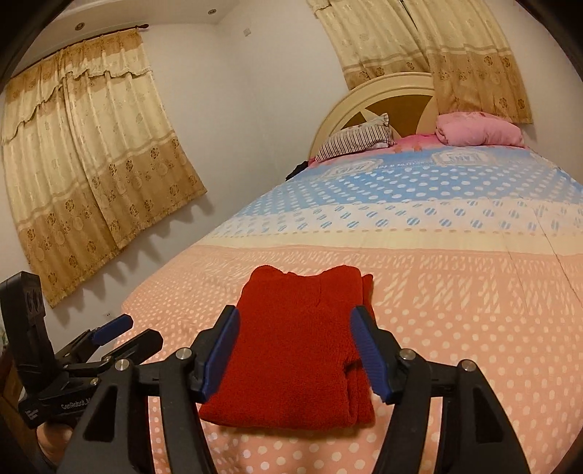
Tell me which of pixel (123, 176) and pixel (482, 252) sits nearer to the lens. Return JSON. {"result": "pixel (482, 252)"}
Tell me which of pixel (412, 241) and pixel (244, 240) sits nearer to the lens. Return JSON. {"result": "pixel (412, 241)"}
Tell me which of pixel (429, 199) and pixel (199, 384) sits nearer to the lens. Return JSON. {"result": "pixel (199, 384)"}
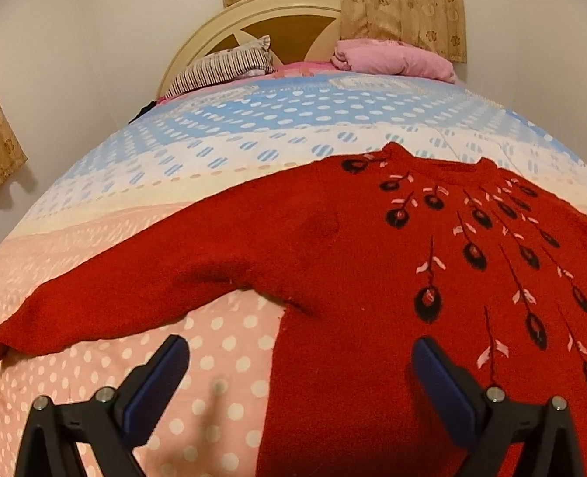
Tell me which of pixel (140, 229) and pixel (271, 38) sits nearer to the lens. Return JSON. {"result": "pixel (140, 229)"}
Tell me which of pixel (206, 456) and pixel (144, 297) sits nearer to the lens. Return JSON. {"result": "pixel (206, 456)"}
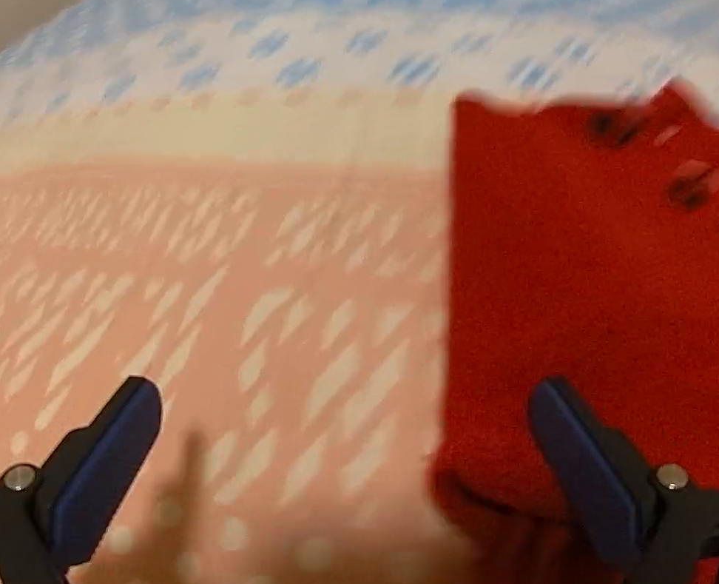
Tell me which of pixel (230, 404) and pixel (464, 533) sits nearer to the lens. Return JSON. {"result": "pixel (464, 533)"}
Tell me which of pixel (695, 227) and pixel (530, 420) sits nearer to the lens. Return JSON. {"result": "pixel (530, 420)"}
